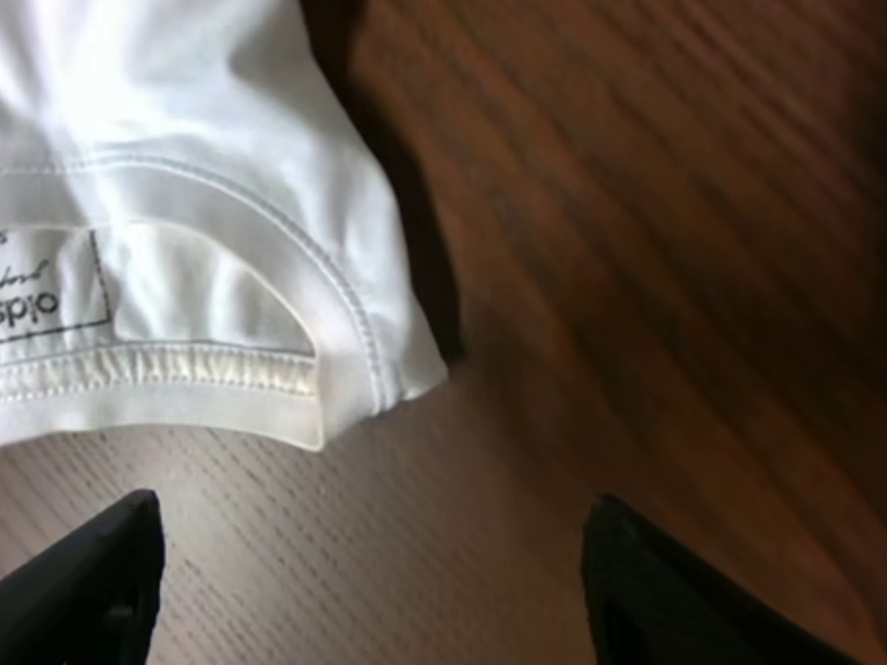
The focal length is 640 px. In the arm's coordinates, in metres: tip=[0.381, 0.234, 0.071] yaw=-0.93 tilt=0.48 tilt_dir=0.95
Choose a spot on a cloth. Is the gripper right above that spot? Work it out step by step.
Cloth: pixel (73, 190)
Spot straight below the gripper: (419, 447)
Gap right in the image ≈ -0.085 m
Gap up in the image ≈ 0.067 m
Image right, in the arm's axes = (cos(yaw), sin(yaw)) = (cos(-0.93), sin(-0.93)) = (0.598, -0.802)
Image up, in the arm's axes = (-sin(yaw), cos(yaw)) = (0.802, 0.598)
Move = gap right × image right + gap up × image up = -0.085 × (0.598, -0.802) + 0.067 × (0.802, 0.598) = (0.003, 0.108) m
Goal = tip + move = (0.381, 0.234) + (0.003, 0.108) = (0.384, 0.342) m
Distance to move = √(0.003² + 0.108²) = 0.108 m
Lined up (within 0.02 m)? 0.108 ≥ 0.02, so no
